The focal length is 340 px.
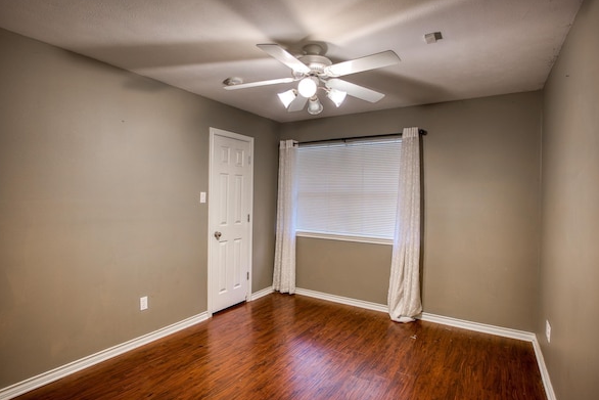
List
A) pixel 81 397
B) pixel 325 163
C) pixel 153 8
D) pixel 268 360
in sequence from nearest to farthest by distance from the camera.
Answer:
pixel 153 8, pixel 81 397, pixel 268 360, pixel 325 163

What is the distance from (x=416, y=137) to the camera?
365cm

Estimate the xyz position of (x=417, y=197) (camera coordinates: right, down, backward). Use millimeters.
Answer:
(1262, -24, -3638)

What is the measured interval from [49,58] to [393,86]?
2729mm

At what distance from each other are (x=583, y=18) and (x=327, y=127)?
282 centimetres

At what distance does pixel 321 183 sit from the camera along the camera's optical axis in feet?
14.5

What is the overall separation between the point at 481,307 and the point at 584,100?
2.38 meters

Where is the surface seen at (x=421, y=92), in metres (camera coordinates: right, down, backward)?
(1.18, -1.04, -3.29)

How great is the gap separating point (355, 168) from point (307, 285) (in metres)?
1.67

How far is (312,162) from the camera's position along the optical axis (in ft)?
14.7

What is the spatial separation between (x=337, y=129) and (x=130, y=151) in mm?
2450

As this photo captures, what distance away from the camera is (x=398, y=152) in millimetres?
3870

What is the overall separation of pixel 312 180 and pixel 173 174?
1877 mm

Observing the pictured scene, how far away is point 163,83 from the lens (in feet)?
10.1

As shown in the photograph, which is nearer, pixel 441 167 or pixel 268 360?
pixel 268 360

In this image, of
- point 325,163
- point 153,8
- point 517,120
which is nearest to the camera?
point 153,8

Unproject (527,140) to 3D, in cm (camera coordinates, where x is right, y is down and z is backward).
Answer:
(216, -56, -323)

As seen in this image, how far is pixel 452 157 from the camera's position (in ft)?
11.8

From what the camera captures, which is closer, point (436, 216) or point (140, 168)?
point (140, 168)

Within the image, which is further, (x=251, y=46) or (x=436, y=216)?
(x=436, y=216)

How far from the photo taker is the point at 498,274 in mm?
3380

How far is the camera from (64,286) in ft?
7.98

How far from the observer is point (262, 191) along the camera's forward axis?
441 centimetres
